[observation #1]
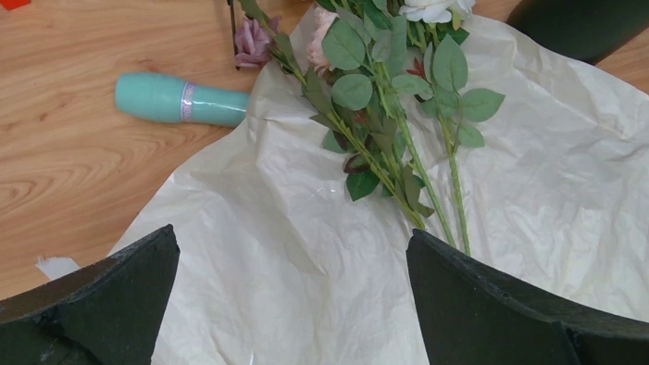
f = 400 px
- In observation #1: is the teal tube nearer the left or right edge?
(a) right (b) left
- b
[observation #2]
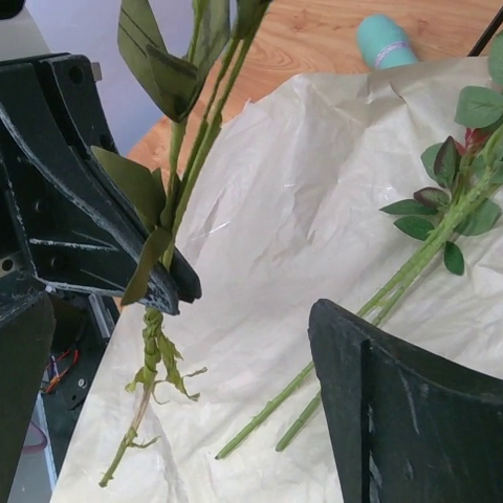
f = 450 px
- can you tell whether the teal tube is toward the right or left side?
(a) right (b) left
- a
